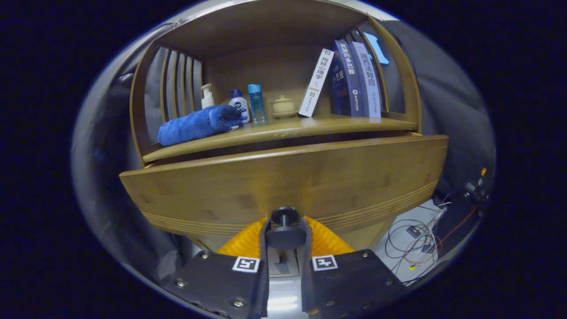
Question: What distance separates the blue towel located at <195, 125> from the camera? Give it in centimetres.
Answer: Approximately 21.3 cm.

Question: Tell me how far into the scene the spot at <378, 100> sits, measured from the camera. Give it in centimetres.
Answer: Approximately 25.5 cm.

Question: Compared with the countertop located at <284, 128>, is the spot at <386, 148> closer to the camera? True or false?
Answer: True.

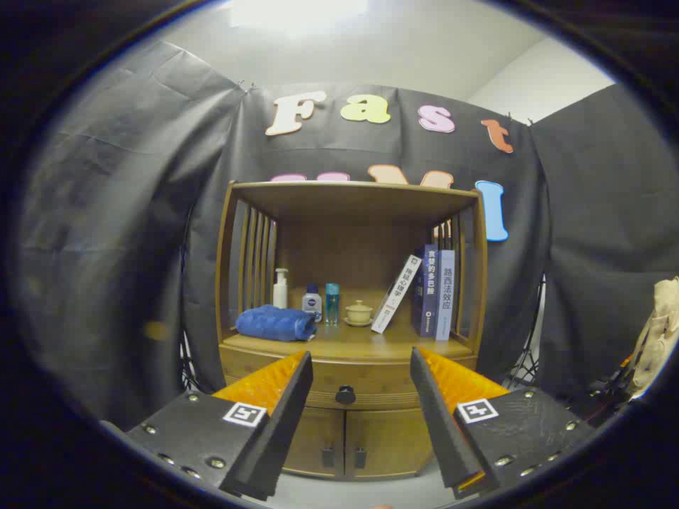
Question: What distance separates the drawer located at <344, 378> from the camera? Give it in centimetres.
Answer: Approximately 37.7 cm.

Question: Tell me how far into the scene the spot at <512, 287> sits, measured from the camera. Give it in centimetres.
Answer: Approximately 80.3 cm.

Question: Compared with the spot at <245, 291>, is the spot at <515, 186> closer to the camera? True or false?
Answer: False.

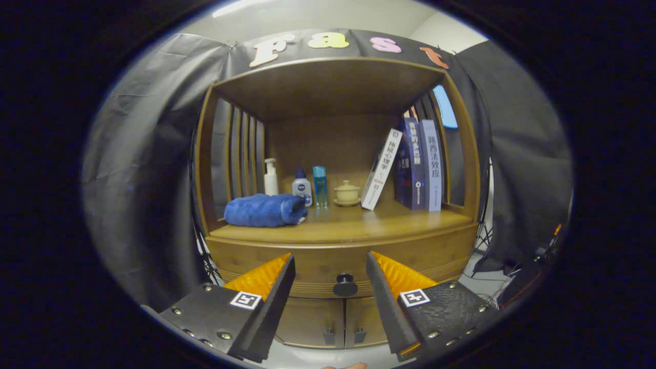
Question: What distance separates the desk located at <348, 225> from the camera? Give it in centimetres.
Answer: Approximately 31.4 cm.

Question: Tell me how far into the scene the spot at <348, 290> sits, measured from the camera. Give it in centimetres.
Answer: Approximately 19.8 cm.

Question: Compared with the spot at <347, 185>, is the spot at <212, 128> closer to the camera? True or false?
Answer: True.

